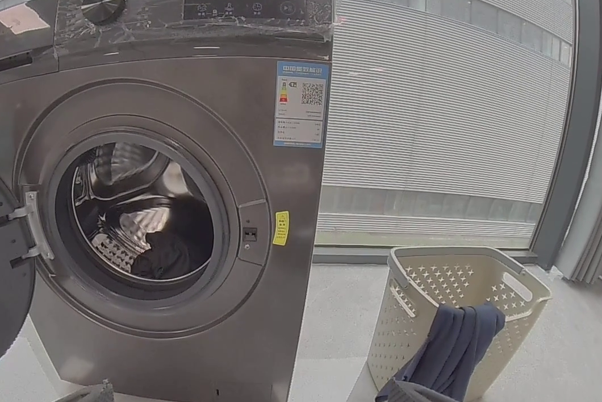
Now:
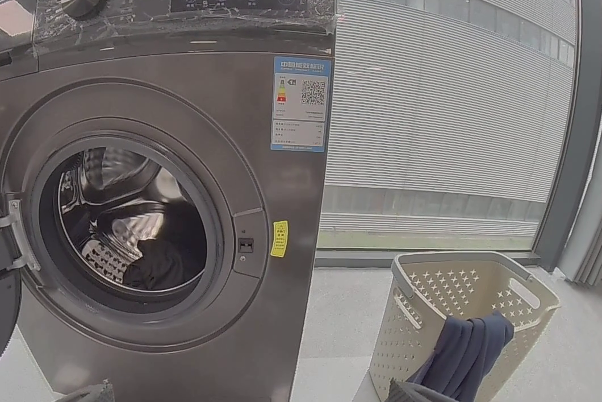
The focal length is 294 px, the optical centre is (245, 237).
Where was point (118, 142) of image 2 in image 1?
[131, 137]
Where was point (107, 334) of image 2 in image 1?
[116, 320]
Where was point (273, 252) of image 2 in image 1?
[275, 240]
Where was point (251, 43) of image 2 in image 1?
[256, 48]
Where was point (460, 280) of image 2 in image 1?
[455, 274]
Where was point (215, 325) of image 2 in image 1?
[220, 311]
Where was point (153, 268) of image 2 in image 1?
[160, 258]
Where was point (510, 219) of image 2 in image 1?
[511, 220]
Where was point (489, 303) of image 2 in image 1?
[483, 296]
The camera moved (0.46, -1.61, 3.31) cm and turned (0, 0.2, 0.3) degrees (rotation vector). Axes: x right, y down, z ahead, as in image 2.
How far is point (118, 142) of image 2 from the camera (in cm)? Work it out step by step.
Match in image 1: (131, 137)
Lens distortion: too large to triangulate
Depth by eye ≈ 35.7 cm
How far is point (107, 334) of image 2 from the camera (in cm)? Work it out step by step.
Match in image 1: (116, 320)
Lens distortion: too large to triangulate
Depth by eye ≈ 51.8 cm
